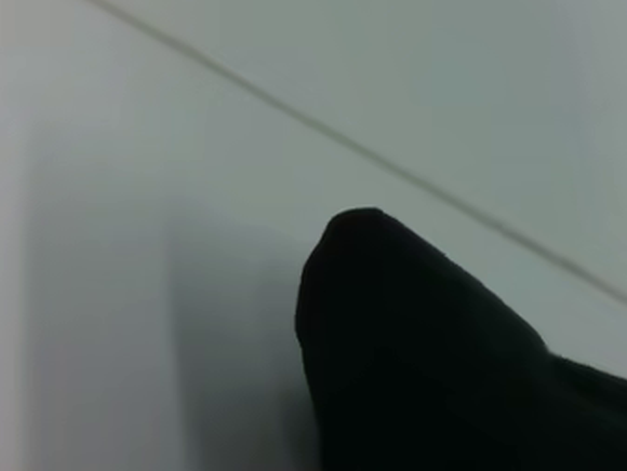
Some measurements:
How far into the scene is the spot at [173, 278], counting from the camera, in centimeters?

Depth: 25.2 cm.

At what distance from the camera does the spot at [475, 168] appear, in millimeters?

Estimated at 396 mm.

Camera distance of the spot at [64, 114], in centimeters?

Its depth is about 25.5 cm.

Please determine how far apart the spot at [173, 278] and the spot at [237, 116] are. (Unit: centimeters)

I get 6.8 cm.

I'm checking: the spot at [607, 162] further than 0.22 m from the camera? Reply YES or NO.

YES

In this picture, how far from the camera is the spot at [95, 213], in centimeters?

24.5 cm or so.

